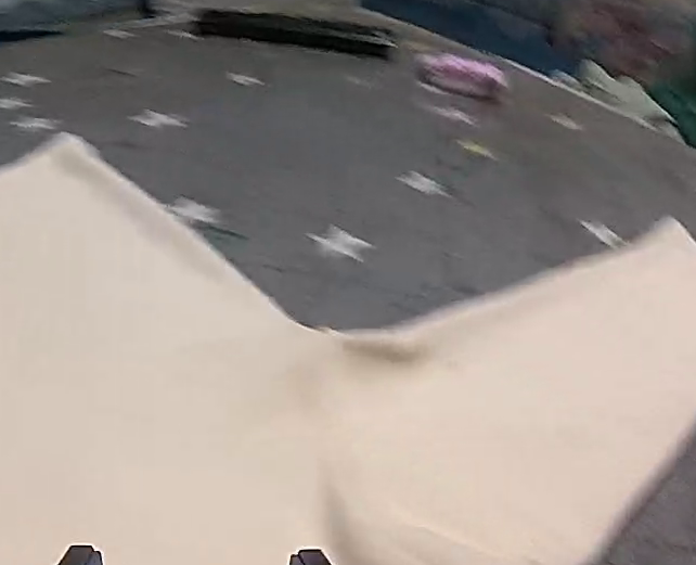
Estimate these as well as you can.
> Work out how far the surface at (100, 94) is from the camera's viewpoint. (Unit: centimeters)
About 48.1 cm from the camera.
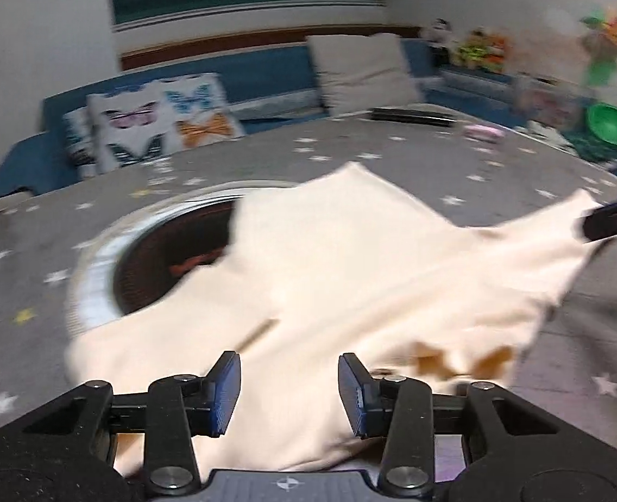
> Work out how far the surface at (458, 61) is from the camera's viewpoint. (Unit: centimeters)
About 220.8 cm from the camera.
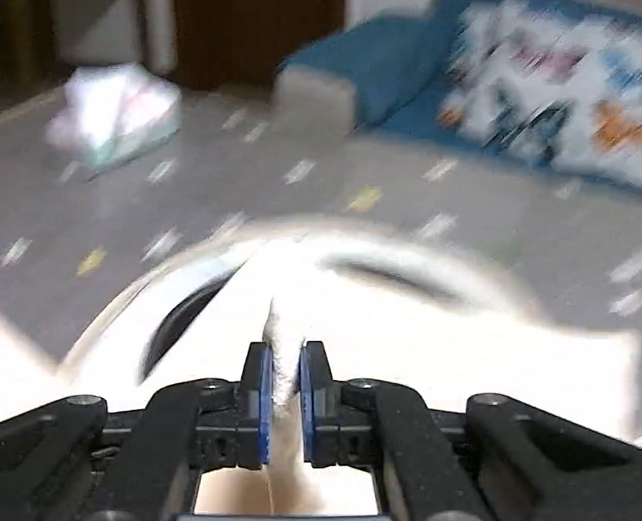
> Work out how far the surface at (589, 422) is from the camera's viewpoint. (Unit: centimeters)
About 30.9 cm from the camera.
